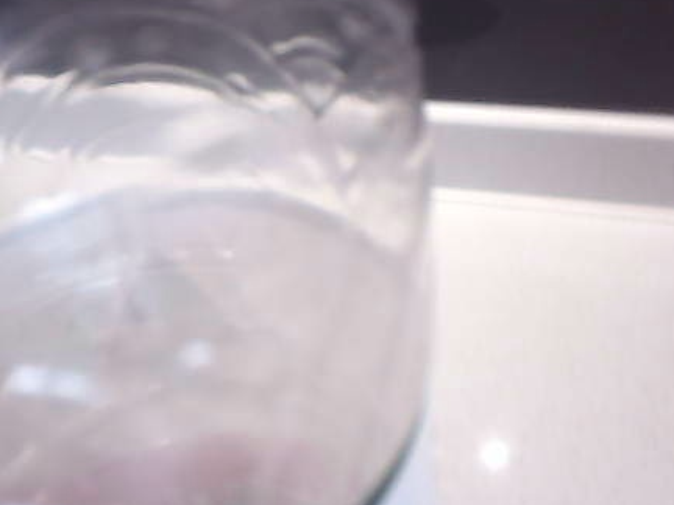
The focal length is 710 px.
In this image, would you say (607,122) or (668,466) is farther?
(607,122)

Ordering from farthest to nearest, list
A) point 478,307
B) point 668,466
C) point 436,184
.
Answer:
point 436,184 → point 478,307 → point 668,466

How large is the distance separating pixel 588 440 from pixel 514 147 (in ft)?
0.681

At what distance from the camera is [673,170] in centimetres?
44.2

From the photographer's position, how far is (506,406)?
31.5 centimetres

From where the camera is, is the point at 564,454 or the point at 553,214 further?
the point at 553,214

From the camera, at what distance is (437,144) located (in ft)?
1.506

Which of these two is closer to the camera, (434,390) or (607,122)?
(434,390)

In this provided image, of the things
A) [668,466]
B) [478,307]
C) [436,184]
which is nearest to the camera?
[668,466]

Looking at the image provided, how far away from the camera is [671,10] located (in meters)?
0.442

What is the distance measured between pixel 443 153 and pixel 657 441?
0.731ft

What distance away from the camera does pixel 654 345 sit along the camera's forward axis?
1.156ft

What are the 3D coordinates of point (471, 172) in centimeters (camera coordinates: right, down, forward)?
(8.5, -5.1, 46.4)

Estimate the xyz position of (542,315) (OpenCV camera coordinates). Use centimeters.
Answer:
(10.4, 3.2, 37.0)

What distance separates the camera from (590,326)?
1.191 ft

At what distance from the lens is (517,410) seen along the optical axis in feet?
1.029

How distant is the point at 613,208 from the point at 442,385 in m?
0.203

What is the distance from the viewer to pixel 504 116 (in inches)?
17.73

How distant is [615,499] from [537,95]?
26.3 centimetres

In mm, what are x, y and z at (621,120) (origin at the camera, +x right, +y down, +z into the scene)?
(168, -78, 442)

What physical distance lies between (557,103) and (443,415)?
234 mm

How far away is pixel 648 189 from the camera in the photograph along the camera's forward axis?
45.1 cm

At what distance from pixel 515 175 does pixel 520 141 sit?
0.023m
